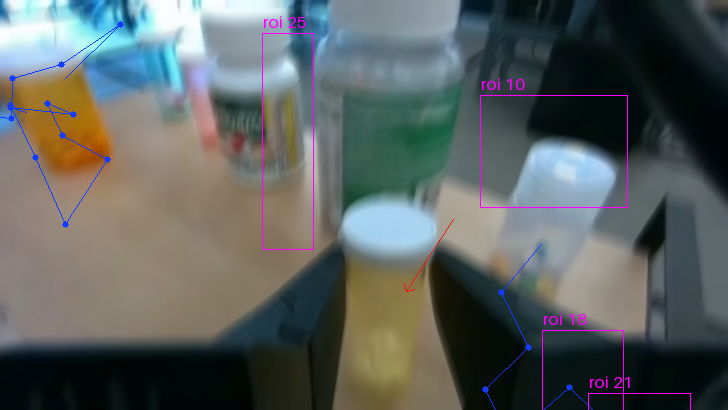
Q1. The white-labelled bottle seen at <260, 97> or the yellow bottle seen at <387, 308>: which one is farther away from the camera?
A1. The white-labelled bottle is farther.

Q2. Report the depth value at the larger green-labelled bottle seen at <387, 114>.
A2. Estimated at 138 millimetres.

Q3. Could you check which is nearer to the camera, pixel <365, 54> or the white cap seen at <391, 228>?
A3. Closer: the white cap seen at <391, 228>

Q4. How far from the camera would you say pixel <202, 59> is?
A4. 229 millimetres or so.

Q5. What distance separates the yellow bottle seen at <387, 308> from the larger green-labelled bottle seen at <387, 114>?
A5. 70 millimetres

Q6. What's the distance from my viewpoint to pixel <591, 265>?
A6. Roughly 182 millimetres from the viewpoint.

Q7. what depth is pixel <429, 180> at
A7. Roughly 162 millimetres from the viewpoint.

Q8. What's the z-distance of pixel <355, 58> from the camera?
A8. That's 136 millimetres.

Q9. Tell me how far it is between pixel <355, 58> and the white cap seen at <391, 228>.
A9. About 70 millimetres apart.

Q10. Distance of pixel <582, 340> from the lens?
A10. The depth is 56 millimetres.

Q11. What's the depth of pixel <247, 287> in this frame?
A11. It's about 166 millimetres away.

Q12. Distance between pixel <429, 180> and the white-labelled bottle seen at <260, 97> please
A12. Looks like 96 millimetres.

